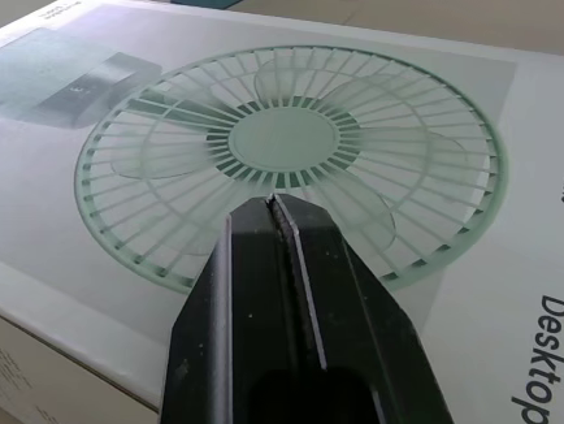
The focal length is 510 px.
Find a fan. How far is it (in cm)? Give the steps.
Location: (358, 133)
Edge pixels: (77, 171), (503, 163)
Size in pixels = √((503 - 77)² + (171 - 163)²) = 426 px
Actual size ≈ 10.7 cm
Depth = focal length × actual size / size in pixels = 510 × 10.7 / 426 = 12.8 cm
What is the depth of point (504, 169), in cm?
12.0
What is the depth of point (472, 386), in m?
0.081
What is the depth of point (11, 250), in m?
0.114
